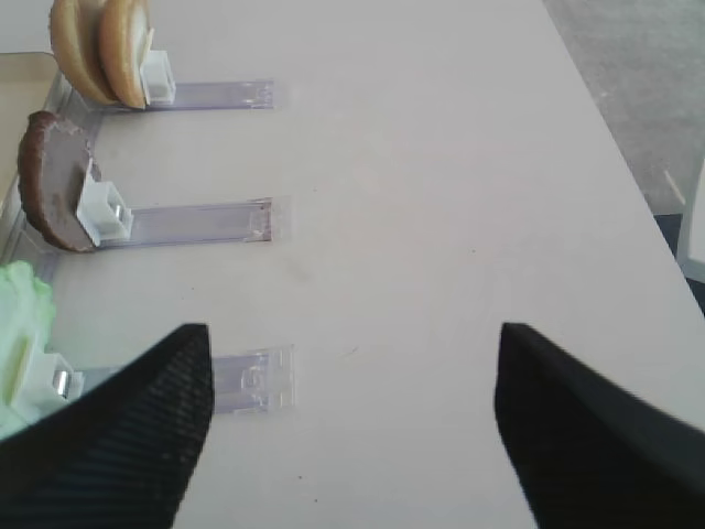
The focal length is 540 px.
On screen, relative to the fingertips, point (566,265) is higher.
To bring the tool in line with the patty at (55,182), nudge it left.
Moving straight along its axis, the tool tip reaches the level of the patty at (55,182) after 18.2cm.
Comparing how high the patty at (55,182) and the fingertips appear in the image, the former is higher.
